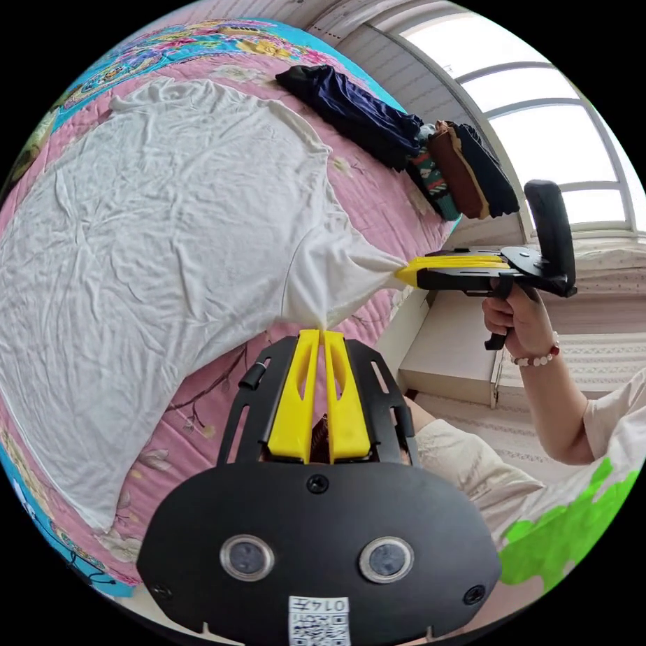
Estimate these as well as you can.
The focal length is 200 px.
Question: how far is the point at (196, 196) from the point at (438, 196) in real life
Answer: Straight-line distance, the point at (438, 196) to the point at (196, 196): 21.6 in.

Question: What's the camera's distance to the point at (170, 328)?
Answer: Looking through the camera, the point at (170, 328) is about 5.7 in away.

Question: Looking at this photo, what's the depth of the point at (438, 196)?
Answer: The camera is separated from the point at (438, 196) by 16.2 in.

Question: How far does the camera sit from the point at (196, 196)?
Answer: Along the camera's viewing axis, the point at (196, 196) is 6.3 in out.

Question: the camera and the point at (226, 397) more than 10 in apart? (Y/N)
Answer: N

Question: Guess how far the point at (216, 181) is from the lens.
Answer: The camera sees the point at (216, 181) at a depth of 6.7 in.

